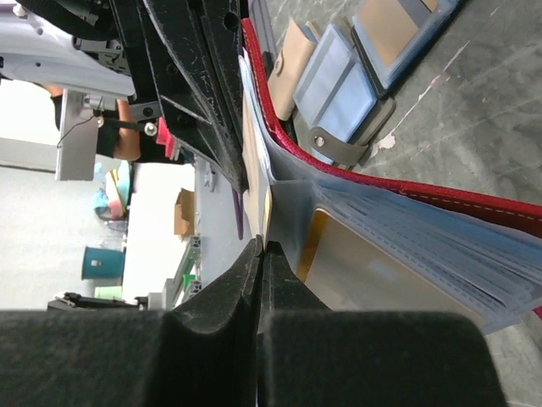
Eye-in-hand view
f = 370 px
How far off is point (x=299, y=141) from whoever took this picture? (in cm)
45.2
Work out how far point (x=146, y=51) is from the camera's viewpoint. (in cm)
19.6
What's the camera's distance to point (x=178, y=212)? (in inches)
116.4
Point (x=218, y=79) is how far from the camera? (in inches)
6.9
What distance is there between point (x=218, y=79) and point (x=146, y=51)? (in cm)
5.1
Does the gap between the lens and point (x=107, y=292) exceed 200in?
nope
